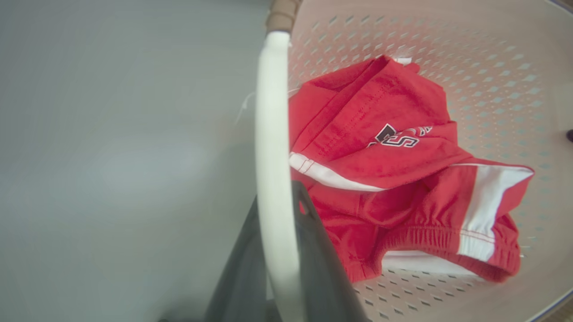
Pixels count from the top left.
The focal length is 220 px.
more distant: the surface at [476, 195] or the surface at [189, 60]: The surface at [189, 60]
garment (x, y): [380, 156]
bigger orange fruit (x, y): Bigger orange fruit not found
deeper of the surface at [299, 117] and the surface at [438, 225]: The surface at [299, 117]
